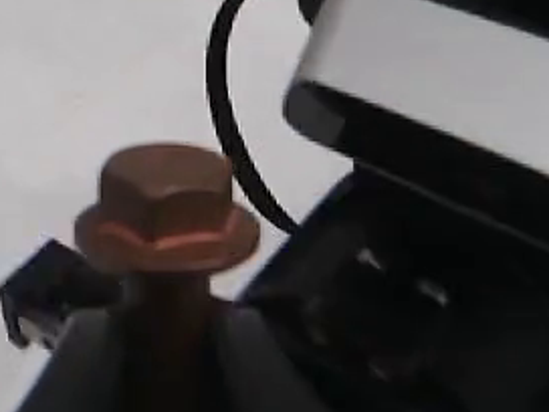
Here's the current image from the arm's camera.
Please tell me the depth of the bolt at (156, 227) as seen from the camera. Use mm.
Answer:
99 mm.
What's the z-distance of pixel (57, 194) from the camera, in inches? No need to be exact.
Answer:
19 in.
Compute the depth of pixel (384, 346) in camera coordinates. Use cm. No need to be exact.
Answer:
18 cm.
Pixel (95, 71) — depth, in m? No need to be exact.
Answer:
0.56 m.
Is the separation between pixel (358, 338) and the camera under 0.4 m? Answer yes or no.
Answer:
Yes.
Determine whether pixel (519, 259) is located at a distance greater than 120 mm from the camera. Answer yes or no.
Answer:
Yes.
